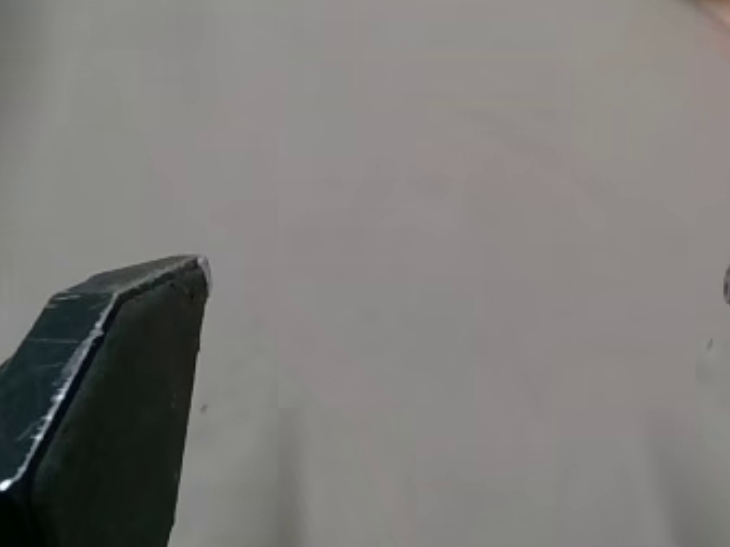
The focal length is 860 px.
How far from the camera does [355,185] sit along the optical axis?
8.09 inches

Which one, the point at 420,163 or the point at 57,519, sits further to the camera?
the point at 420,163

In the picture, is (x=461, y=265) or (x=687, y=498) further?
(x=461, y=265)

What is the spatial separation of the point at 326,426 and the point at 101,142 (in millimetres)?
87

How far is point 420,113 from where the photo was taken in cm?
22.3

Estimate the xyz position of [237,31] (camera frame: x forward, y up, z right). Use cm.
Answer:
(23.2, 6.6, -3.4)

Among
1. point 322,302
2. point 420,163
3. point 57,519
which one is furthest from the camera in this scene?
point 420,163

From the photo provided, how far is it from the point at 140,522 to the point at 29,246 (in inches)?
4.68

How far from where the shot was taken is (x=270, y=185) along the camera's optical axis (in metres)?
0.202

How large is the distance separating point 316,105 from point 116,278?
139 millimetres

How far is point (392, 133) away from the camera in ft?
0.714

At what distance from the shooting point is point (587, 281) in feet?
0.649

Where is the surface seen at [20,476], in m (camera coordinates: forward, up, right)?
(0.060, -0.014, -0.023)

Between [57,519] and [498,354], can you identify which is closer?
[57,519]

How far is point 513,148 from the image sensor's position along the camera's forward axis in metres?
0.221

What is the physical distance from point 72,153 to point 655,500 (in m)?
0.145

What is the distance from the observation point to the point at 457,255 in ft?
0.648

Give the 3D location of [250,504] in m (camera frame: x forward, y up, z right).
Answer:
(0.157, -0.041, -0.020)

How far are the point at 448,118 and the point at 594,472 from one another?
0.328 feet

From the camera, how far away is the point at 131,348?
7.8 centimetres

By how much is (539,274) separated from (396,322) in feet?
0.123

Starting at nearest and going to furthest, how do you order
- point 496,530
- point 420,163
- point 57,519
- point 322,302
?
point 57,519, point 496,530, point 322,302, point 420,163

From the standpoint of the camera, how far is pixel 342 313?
0.183m
